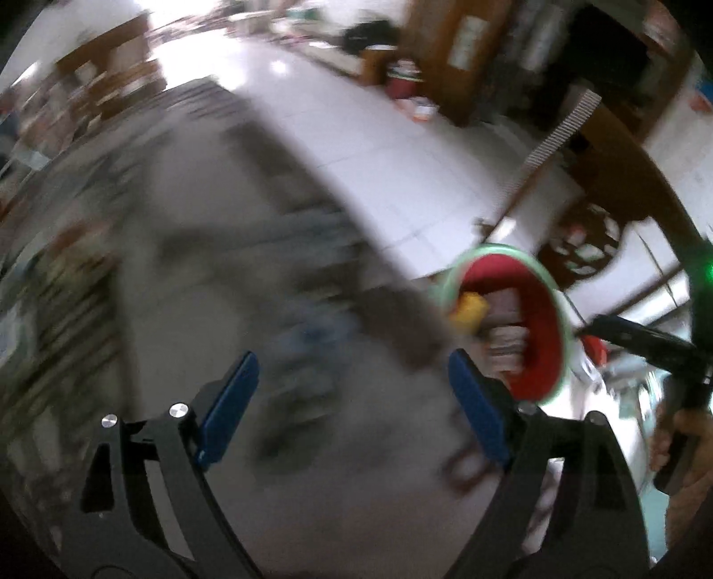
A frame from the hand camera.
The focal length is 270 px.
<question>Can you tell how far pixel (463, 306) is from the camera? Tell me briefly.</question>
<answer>That's 39.7 cm.</answer>
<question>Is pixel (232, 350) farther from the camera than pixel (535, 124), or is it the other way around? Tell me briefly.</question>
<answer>My answer is pixel (535, 124).</answer>
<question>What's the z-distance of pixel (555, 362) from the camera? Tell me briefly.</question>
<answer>Roughly 32.5 cm from the viewpoint.</answer>
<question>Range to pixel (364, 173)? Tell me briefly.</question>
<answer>Pixel (364, 173) sits about 138.0 cm away.</answer>
